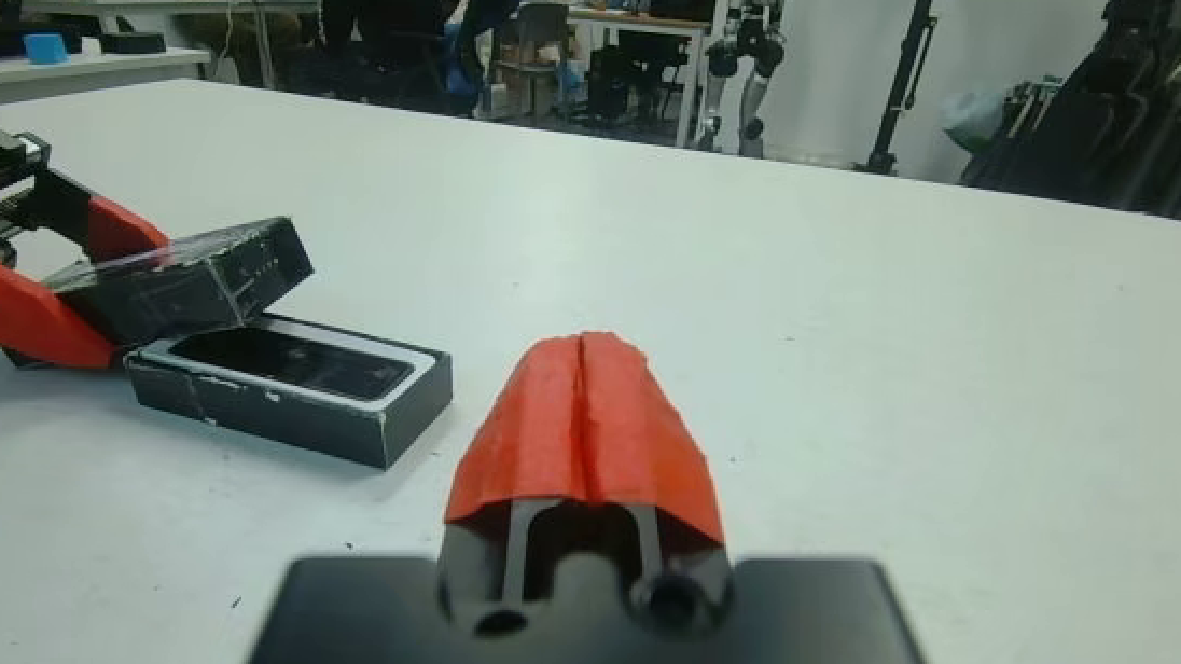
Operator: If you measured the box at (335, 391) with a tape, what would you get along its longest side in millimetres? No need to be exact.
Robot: 106 millimeters
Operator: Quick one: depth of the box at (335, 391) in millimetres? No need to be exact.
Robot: 212 millimeters
